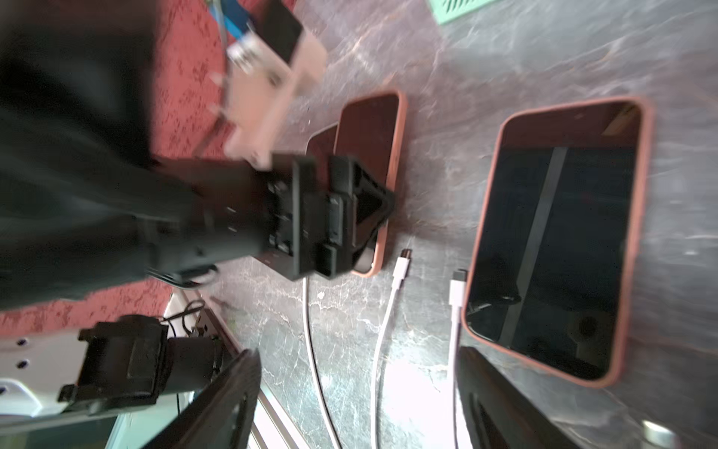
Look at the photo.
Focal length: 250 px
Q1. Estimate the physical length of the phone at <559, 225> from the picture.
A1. Roughly 14.9 centimetres.

